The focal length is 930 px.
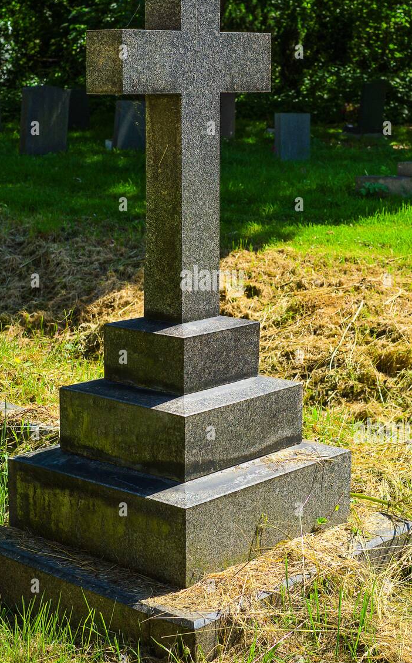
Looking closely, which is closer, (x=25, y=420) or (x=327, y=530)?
(x=327, y=530)

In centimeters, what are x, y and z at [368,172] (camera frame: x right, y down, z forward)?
(200, -195, 1132)

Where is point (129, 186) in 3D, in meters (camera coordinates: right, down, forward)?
(-0.84, -1.60, 10.20)

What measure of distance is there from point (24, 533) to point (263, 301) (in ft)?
10.3

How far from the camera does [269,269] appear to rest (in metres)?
7.17

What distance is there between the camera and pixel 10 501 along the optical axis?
413 cm

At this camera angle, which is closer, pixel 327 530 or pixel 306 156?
pixel 327 530

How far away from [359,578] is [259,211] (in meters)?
5.77

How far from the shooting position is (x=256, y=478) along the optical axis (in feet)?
12.3

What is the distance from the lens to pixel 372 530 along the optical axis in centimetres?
402

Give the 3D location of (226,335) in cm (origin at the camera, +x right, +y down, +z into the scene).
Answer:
(8, 2, 389)

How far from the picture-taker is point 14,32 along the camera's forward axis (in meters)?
19.3

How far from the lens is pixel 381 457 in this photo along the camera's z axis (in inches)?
192

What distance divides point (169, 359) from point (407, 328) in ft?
9.14

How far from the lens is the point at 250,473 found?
381 cm

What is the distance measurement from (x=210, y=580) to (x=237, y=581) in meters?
0.10

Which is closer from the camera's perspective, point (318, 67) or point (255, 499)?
point (255, 499)

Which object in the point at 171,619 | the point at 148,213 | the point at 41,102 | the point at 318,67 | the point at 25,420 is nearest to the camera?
the point at 171,619

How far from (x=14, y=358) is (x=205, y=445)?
3117 mm

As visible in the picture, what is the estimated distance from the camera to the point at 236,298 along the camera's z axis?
6.85m

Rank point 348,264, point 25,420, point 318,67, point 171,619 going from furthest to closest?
point 318,67, point 348,264, point 25,420, point 171,619

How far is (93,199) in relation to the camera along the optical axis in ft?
31.3

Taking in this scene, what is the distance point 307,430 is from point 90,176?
6.26 meters
